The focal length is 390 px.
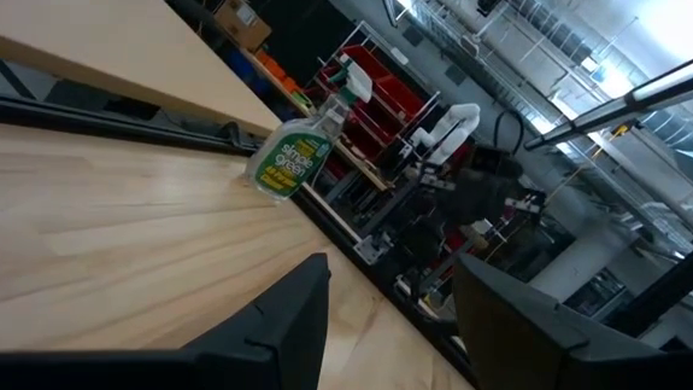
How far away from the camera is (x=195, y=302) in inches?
14.31

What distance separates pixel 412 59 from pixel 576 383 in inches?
194.07

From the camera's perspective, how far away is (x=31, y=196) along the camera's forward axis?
0.32 metres

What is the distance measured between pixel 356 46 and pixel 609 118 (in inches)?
96.32

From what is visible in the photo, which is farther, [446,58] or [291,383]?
[446,58]

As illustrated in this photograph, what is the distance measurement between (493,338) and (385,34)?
504.0 cm

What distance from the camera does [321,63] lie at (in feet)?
13.26

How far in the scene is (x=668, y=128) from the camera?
10.890 feet

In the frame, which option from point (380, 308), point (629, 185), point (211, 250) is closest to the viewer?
point (211, 250)

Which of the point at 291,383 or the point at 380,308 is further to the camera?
the point at 380,308

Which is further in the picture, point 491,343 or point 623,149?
point 623,149

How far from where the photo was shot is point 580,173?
4.59 m

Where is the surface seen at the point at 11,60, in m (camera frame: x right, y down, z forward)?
(-0.349, -0.139, 0.422)

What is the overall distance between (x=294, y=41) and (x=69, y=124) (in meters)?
3.88

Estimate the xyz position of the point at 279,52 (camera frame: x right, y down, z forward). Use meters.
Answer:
(-0.678, -1.432, 3.999)

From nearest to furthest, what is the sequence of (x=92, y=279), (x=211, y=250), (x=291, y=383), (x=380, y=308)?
(x=291, y=383)
(x=92, y=279)
(x=211, y=250)
(x=380, y=308)

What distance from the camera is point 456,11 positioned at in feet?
13.65

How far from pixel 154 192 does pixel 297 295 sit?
43.7 cm

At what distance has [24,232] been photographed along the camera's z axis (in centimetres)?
29.1

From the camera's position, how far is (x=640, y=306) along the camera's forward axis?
633 millimetres

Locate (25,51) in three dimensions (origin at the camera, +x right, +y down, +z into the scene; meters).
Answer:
(-0.339, -0.151, 0.427)

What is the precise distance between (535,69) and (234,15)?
2.98m

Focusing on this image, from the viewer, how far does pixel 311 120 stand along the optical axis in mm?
704
